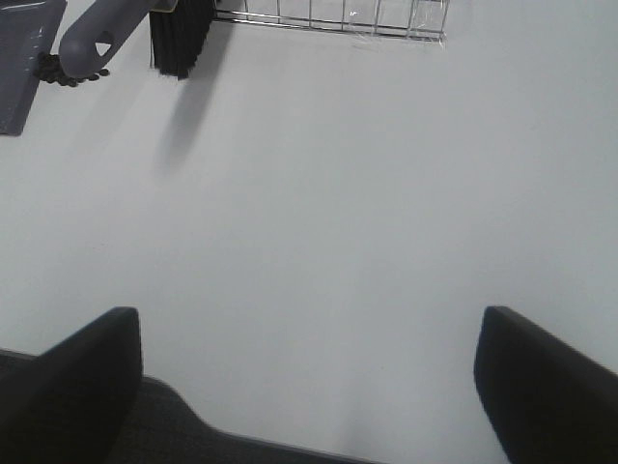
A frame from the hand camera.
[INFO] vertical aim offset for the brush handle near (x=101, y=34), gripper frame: Up: 6.9 centimetres.
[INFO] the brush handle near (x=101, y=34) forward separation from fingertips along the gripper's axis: 26.7 centimetres.
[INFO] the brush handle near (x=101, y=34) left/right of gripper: Left.
